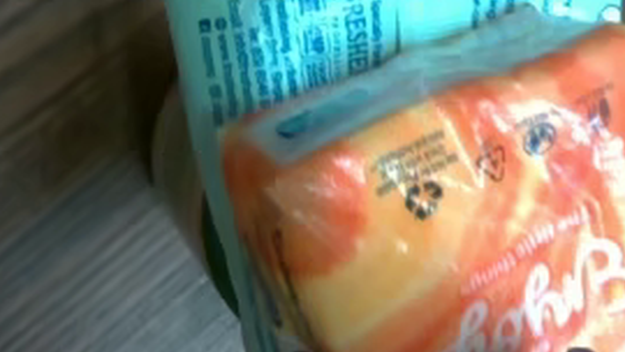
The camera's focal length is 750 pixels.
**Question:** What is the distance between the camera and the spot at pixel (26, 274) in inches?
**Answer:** 8.1 in

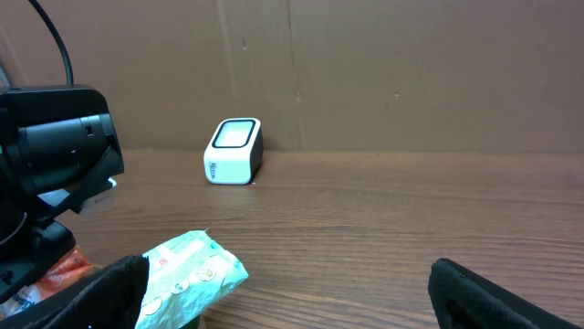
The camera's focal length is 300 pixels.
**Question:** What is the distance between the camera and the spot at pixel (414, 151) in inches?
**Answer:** 23.1 in

